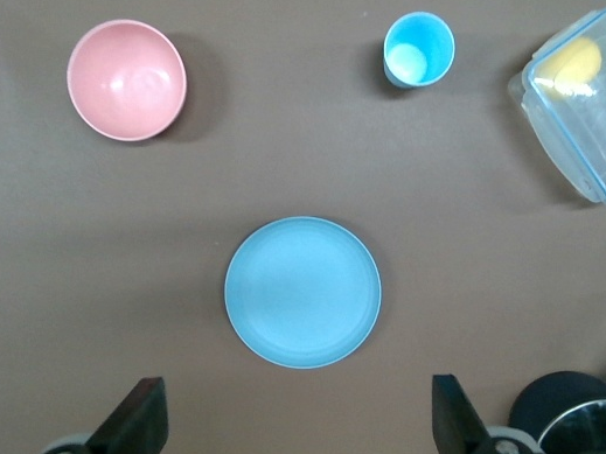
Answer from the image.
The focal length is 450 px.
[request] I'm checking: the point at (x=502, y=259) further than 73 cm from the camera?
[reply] no
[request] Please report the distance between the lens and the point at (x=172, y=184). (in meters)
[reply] 0.593 m
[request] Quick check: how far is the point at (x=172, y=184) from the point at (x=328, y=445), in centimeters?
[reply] 41.1 cm
